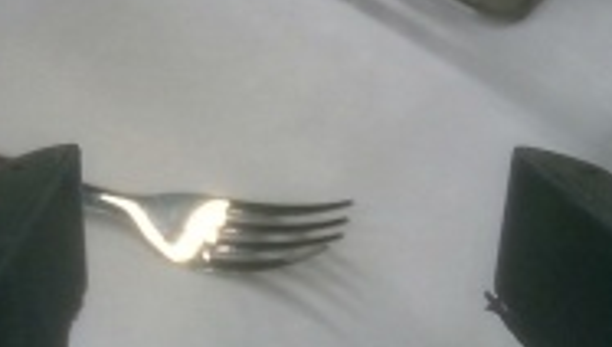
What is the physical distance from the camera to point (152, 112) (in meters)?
0.236

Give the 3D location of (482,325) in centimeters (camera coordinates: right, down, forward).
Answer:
(4.5, 3.9, 19.2)

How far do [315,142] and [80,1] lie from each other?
0.117 meters

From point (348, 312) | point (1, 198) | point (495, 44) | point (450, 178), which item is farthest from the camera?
point (495, 44)

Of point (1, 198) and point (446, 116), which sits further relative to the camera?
point (446, 116)

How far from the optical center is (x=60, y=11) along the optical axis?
267mm

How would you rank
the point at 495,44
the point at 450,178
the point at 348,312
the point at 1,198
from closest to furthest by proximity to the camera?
the point at 1,198, the point at 348,312, the point at 450,178, the point at 495,44

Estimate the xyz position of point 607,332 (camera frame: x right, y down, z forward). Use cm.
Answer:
(3.3, 1.7, 8.3)

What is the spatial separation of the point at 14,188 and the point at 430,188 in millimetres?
150

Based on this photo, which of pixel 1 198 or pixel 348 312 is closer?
pixel 1 198

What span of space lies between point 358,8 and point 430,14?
0.025 meters

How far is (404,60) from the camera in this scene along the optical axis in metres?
0.243

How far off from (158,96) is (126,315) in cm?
8.0

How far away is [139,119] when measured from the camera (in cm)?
23.5

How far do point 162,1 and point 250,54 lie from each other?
0.152ft

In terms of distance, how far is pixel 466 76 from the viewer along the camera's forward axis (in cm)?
23.8

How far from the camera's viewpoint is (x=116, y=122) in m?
0.235

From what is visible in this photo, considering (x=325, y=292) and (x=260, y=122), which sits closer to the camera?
(x=325, y=292)

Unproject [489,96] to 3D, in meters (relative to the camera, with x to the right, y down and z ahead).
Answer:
(0.057, -0.025, 0.233)

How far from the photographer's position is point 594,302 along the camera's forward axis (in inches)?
3.36

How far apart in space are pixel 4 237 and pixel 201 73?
0.178 m

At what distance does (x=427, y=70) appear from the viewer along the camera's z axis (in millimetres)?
240

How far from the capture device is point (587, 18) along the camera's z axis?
249mm
